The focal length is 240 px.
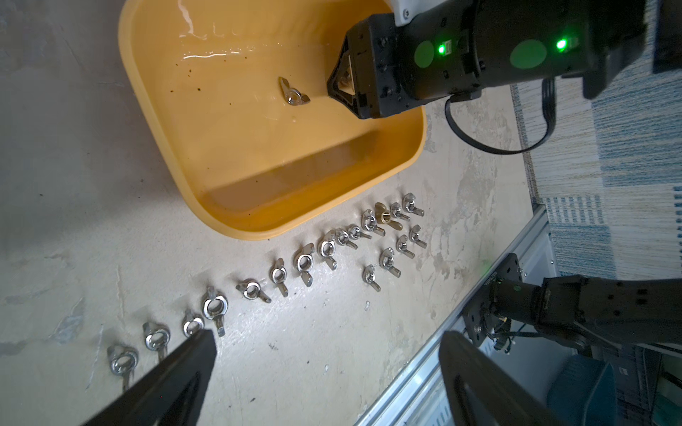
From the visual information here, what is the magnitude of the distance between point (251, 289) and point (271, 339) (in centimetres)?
5.2

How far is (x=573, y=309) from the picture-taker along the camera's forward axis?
34.0cm

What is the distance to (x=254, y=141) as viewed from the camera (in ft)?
0.737

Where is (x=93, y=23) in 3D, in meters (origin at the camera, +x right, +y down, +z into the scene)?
(-0.171, -0.124, 0.171)

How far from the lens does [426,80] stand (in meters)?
0.167

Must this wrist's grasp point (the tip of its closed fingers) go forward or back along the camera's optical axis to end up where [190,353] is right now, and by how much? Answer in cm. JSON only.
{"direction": "back", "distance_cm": 1.9}

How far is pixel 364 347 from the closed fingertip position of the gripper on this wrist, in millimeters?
228

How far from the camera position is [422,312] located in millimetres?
348

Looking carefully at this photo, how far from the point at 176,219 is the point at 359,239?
0.188 m

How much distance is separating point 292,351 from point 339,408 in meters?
0.094

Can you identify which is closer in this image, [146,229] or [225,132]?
[146,229]

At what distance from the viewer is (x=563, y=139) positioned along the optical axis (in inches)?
20.48

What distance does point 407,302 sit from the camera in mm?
333

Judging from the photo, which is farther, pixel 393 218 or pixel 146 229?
pixel 393 218

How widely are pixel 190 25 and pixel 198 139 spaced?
3.12 inches

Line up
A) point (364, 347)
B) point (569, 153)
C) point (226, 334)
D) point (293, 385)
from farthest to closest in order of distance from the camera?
point (569, 153) → point (364, 347) → point (293, 385) → point (226, 334)

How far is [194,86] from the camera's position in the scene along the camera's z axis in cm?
20.0

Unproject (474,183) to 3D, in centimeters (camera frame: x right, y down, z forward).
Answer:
(25.8, -4.0, 42.8)

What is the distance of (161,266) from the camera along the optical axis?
0.618 feet

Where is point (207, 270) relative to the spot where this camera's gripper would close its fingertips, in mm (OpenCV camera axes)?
(-105, 0, 110)

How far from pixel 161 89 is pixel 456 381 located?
9.97 inches

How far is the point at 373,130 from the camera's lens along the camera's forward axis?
29.6 centimetres

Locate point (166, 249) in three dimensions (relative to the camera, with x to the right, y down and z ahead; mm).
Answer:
(-131, 32, 190)

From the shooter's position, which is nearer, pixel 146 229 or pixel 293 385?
pixel 146 229

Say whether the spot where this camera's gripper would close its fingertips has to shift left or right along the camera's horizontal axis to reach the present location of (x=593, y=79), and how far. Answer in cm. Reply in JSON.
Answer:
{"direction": "right", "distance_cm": 12.6}

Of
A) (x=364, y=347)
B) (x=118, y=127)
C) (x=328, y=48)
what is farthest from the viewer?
(x=364, y=347)

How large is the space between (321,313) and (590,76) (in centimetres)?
26.0
